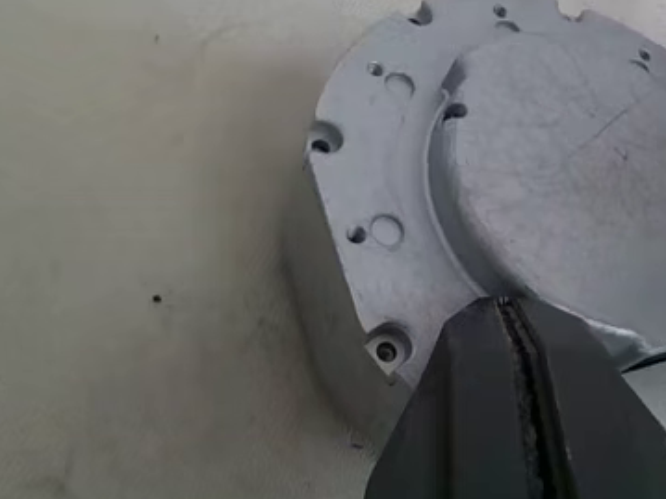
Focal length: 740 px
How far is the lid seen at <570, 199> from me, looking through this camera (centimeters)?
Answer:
11.3
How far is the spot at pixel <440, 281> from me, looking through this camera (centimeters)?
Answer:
10.4
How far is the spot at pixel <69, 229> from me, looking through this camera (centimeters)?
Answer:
13.0
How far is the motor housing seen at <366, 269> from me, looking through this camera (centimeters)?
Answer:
10.3
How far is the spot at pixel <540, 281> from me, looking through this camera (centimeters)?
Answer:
10.4
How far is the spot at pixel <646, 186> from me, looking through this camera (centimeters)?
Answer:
11.9
